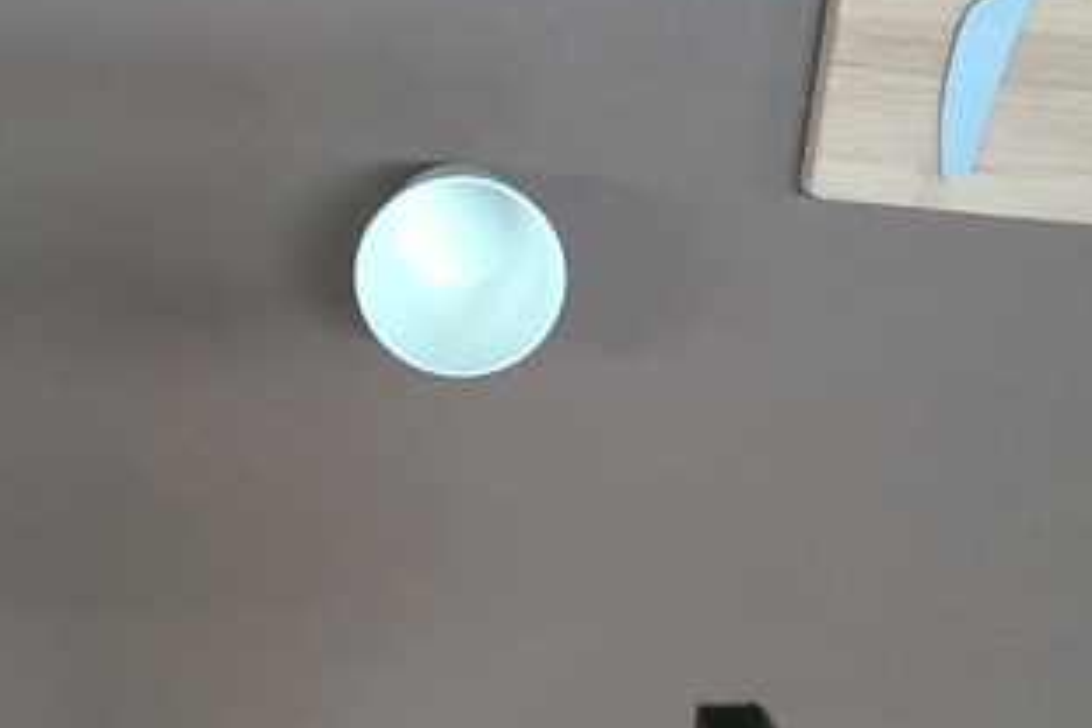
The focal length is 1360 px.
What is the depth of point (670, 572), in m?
0.60
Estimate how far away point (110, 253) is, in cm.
58.0
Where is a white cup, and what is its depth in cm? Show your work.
Position in the image: (460, 264)
Edges: (387, 349), (533, 203)
Apparent span = √((533 - 387)² + (349 - 203)²) = 206 px
Physical span ≈ 8.2 cm
Distance from the camera = focal length · physical span / apparent span = 1360 · 8.2 / 206 = 54.1 cm
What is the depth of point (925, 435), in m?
0.59
